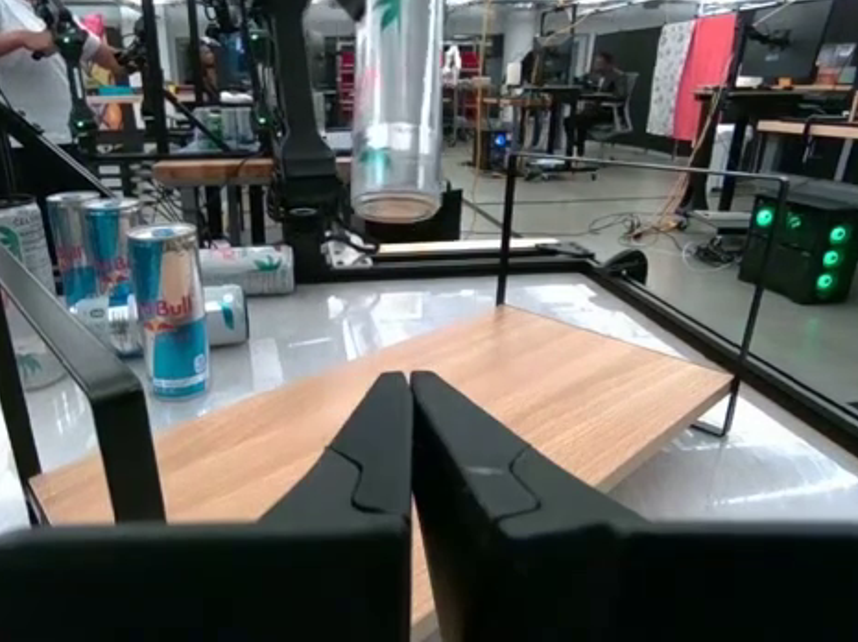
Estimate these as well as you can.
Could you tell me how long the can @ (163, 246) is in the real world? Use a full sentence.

The longest side of the can @ (163, 246) is approximately 13 cm.

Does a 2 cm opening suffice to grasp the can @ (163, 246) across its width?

no

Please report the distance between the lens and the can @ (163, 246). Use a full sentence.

The scene depth at the can @ (163, 246) is 45 cm.

